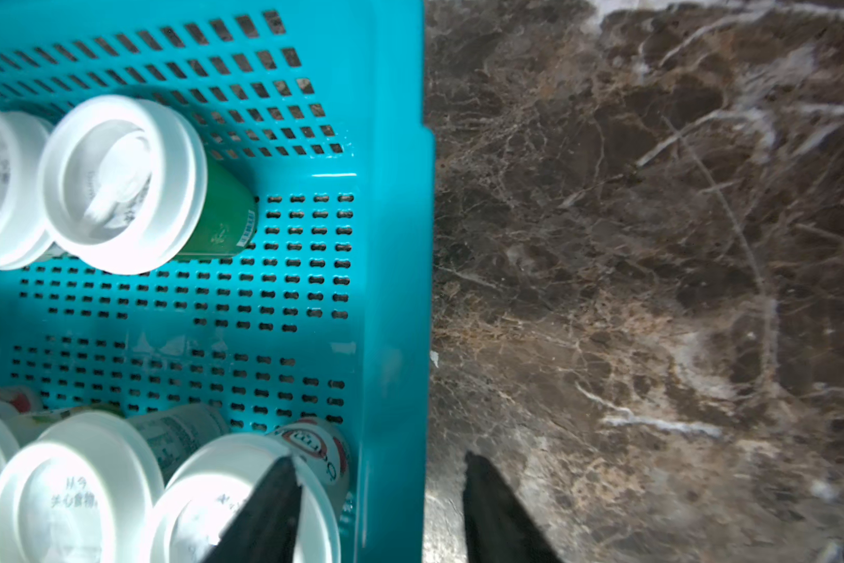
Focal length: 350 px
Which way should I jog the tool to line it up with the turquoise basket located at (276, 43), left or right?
left

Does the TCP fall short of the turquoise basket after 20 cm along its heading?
no

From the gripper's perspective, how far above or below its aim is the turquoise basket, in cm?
10 cm up

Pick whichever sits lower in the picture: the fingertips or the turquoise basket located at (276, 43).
the fingertips

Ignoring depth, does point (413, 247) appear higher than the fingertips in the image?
yes

